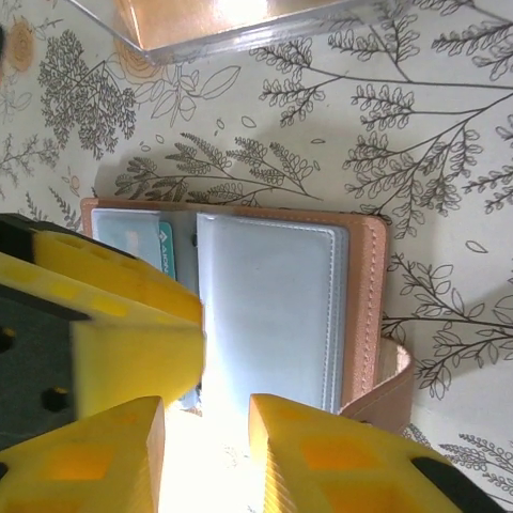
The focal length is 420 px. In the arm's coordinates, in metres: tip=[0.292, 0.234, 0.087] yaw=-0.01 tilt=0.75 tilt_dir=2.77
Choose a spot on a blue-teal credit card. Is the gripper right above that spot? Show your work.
Blue-teal credit card: pixel (167, 251)
Where the gripper would land: (332, 329)
Gap right in the image ≈ -0.074 m
Gap up in the image ≈ 0.019 m
Image right, in the arm's axes = (cos(yaw), sin(yaw)) = (cos(-0.01), sin(-0.01)) = (1.000, -0.010)
Image up, in the arm's axes = (-sin(yaw), cos(yaw)) = (0.010, 1.000)
Move = gap right × image right + gap up × image up = -0.074 × (1.000, -0.010) + 0.019 × (0.010, 1.000) = (-0.074, 0.020) m
New position = tip + move = (0.292, 0.234) + (-0.074, 0.020) = (0.218, 0.254) m
Distance to move = √((-0.074)² + 0.020²) = 0.077 m
Lined up (within 0.02 m)? 0.077 ≥ 0.02, so no
